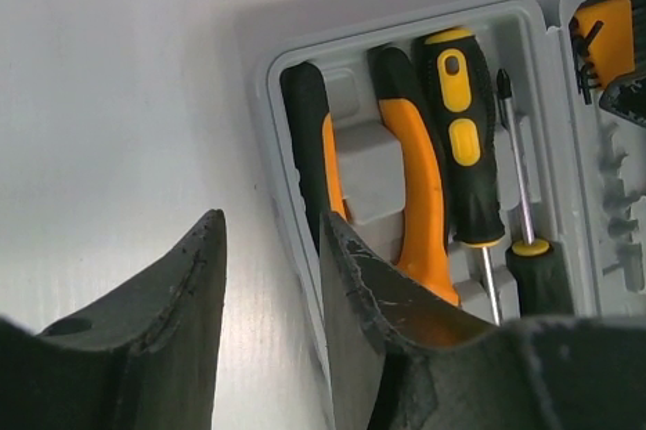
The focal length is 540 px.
> Which side of the gripper, from the camera's view, would a correct description put the fat black-and-yellow screwdriver @ column 451, row 61 on, right or left? Answer in JSON.
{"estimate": "right"}
> If the arm reached for the image centre instead of the small screwdriver @ column 534, row 264, which way would it be off from the small screwdriver @ column 534, row 264, left or right? Answer in JSON.
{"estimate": "left"}
> If this photo were printed on thin paper and viewed from the back against a light, which side would the small screwdriver @ column 534, row 264 be on, left or right? Answer in JSON.
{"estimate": "left"}
> A card covers exactly one half of the image, left or right. Which half must it be if the fat black-and-yellow screwdriver @ column 451, row 61 is showing? Answer in JSON.
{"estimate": "left"}
